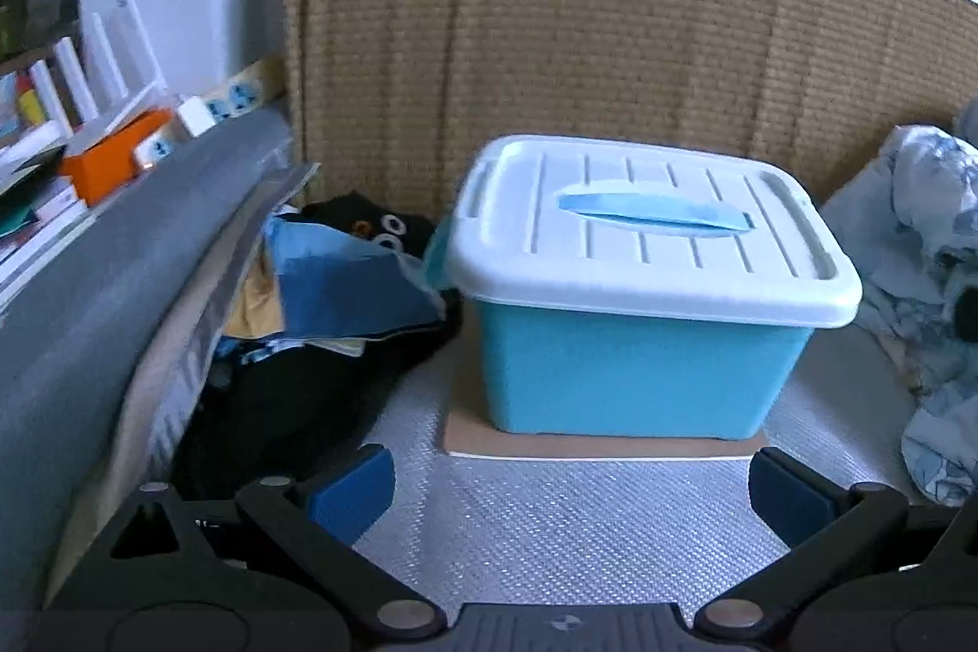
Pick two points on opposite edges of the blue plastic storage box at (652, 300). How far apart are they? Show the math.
Actual size ≈ 22.3 cm
Edge pixels: (648, 436), (657, 147)
Apparent size = √((657 − 648)² + (436 − 147)²) = 289 px
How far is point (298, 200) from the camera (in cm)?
57.8
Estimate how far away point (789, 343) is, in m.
0.350
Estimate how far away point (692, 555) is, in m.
0.336
